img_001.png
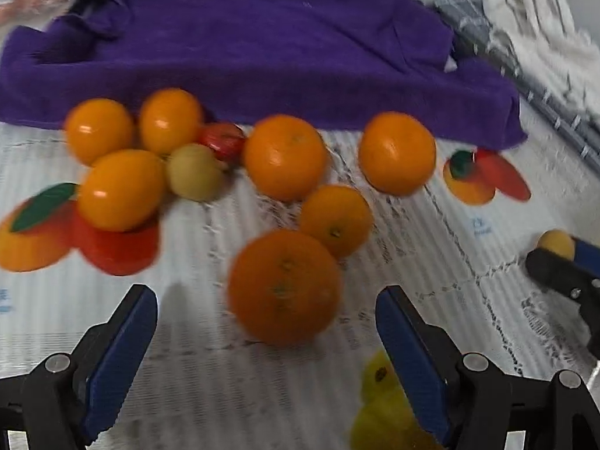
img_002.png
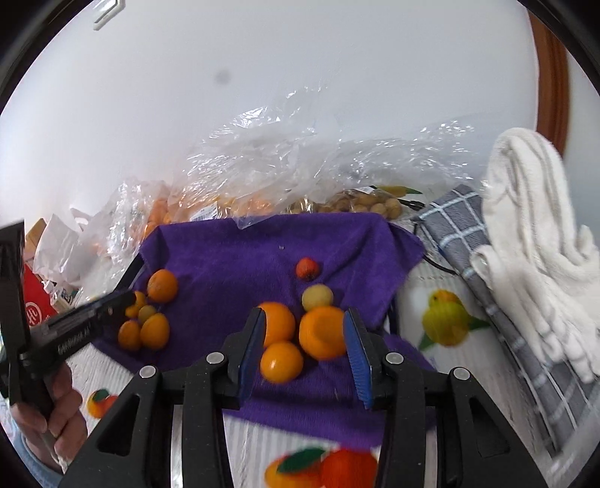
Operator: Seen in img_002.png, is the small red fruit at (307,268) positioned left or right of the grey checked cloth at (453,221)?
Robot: left
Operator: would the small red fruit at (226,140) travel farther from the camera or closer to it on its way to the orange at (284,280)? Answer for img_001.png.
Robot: closer
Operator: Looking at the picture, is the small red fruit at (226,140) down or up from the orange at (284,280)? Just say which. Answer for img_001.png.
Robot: up
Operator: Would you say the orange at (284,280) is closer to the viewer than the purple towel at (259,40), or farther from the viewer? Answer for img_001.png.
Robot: closer
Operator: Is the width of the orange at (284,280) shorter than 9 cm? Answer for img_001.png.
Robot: yes
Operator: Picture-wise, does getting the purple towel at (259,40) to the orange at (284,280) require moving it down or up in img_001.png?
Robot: down
